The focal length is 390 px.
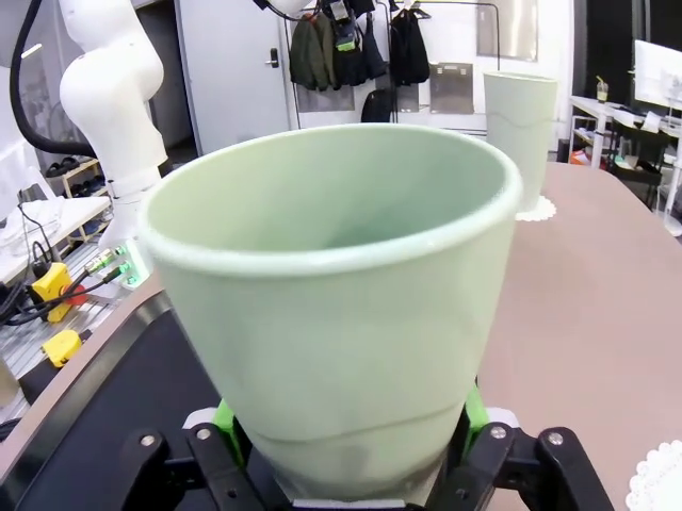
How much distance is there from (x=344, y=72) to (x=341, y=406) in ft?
12.156

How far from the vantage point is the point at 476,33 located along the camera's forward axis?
2.971 meters

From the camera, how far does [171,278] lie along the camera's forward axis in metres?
0.063

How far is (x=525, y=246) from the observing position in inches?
14.00

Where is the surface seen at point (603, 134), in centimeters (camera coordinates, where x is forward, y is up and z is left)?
(202.3, 89.0, -171.3)

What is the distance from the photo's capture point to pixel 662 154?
6.059 ft

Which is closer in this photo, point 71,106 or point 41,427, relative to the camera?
point 41,427

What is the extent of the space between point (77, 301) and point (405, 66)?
11.033ft

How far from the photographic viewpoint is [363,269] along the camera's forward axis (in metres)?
0.056

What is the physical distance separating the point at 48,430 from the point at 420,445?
9.64 inches

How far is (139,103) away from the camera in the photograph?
1.557ft

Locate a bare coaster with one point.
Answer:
[655,480]

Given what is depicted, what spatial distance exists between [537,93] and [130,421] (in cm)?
44.9

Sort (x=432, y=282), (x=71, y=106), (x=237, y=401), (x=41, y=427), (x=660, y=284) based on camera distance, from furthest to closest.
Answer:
1. (x=71, y=106)
2. (x=660, y=284)
3. (x=41, y=427)
4. (x=237, y=401)
5. (x=432, y=282)

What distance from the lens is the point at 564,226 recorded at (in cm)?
38.7

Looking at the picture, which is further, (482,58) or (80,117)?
(482,58)

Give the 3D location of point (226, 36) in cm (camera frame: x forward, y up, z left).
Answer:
(331.0, 237.3, 118.1)

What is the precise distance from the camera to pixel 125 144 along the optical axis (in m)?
0.482
